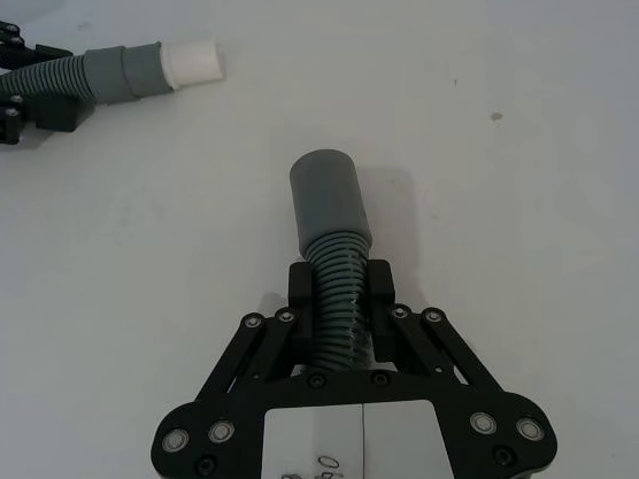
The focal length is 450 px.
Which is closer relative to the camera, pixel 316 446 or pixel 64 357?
pixel 316 446

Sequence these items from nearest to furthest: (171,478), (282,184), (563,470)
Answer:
(171,478) → (563,470) → (282,184)

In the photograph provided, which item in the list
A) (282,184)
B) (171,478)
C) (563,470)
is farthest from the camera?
(282,184)

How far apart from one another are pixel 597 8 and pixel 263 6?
168 mm

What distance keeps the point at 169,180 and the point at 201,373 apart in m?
0.086

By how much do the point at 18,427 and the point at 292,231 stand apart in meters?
0.120

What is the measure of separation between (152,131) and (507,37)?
6.91 inches

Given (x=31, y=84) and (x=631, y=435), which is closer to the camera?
(x=631, y=435)

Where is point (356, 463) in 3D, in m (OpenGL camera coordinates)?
(0.008, -0.047, -0.096)

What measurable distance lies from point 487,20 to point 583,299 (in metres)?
0.143

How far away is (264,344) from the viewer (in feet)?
0.468

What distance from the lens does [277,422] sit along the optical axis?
0.347 feet

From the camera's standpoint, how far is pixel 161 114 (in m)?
0.217

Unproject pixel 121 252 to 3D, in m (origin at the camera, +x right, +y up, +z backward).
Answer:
(-0.082, -0.005, -0.187)

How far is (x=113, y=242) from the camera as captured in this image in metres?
0.189

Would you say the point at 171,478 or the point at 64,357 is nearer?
the point at 171,478

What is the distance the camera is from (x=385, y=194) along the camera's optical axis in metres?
0.183

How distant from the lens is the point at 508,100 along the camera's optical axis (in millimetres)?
196

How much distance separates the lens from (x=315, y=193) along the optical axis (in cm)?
17.5

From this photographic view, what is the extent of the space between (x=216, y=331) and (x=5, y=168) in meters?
0.140

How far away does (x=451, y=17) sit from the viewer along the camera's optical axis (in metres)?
0.221

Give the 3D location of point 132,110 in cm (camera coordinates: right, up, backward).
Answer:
(-9.2, 6.4, -22.0)

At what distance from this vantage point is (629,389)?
5.62 inches
